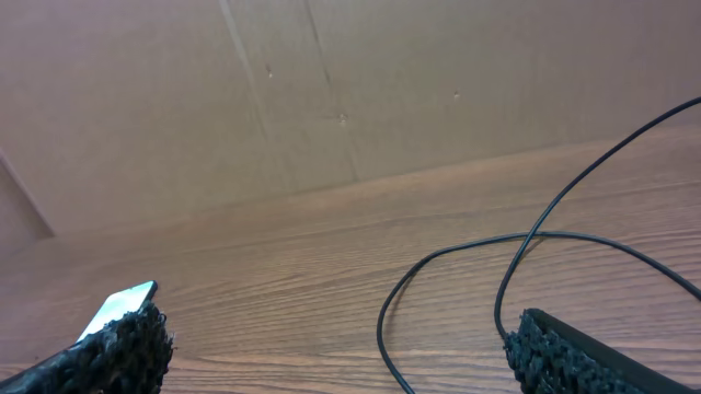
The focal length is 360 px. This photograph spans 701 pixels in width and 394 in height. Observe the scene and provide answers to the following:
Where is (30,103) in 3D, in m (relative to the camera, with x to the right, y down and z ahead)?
(-0.661, -0.191, 0.733)

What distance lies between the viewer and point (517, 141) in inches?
22.53

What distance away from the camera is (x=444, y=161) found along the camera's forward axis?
611 mm

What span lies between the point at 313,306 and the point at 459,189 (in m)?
0.277

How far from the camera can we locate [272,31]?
1.886 feet

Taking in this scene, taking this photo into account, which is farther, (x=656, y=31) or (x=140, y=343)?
(x=656, y=31)

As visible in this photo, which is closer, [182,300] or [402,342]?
[402,342]

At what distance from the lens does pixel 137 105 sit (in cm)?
68.5

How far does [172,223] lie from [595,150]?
77.3 cm

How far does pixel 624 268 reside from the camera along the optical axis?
1.033 feet

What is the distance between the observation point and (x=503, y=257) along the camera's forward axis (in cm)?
37.2

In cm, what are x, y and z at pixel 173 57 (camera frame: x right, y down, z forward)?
(-30.9, -24.5, 62.7)

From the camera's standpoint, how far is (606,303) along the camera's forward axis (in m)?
0.289

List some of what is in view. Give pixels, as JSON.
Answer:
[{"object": "cable", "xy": [460, 247]}]

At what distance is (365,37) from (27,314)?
0.694 metres

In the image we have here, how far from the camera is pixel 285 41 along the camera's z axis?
57.7 centimetres

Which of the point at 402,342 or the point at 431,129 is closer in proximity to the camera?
the point at 402,342

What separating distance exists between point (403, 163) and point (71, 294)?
1.963 ft
